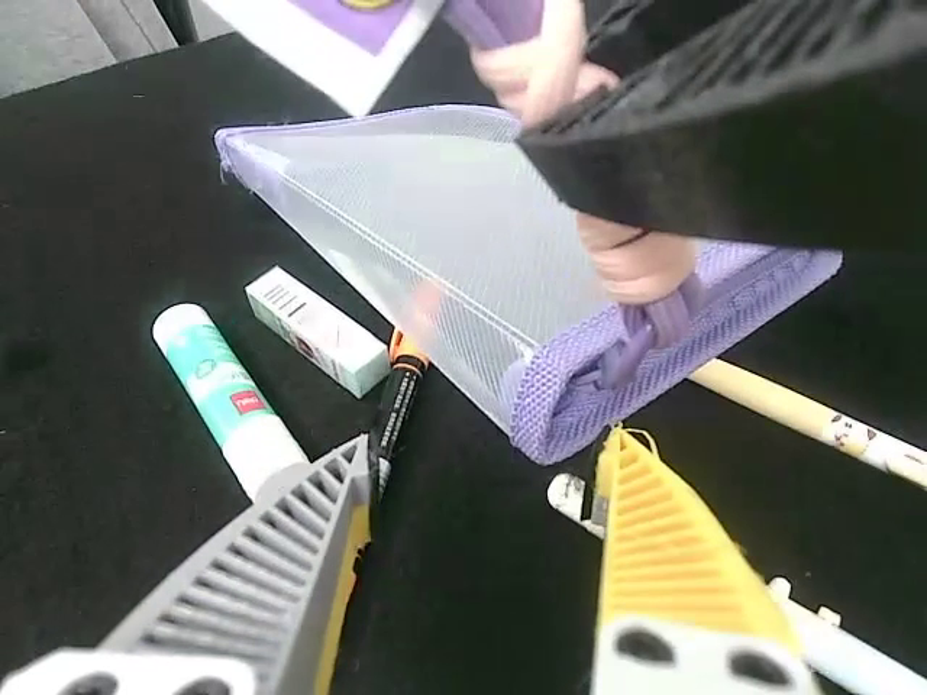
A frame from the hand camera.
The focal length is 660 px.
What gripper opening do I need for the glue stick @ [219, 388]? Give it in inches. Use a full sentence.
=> Side to side, the width of the glue stick @ [219, 388] is about 0.7 inches.
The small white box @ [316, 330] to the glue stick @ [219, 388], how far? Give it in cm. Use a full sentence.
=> Measured in 3D, the distance from the small white box @ [316, 330] to the glue stick @ [219, 388] is 3.7 centimetres.
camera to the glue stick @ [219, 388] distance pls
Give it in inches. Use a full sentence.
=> The glue stick @ [219, 388] lies at roughly 8.2 inches from the camera.
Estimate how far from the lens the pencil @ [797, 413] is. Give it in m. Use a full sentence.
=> Measured from the camera, the pencil @ [797, 413] is 0.218 metres away.
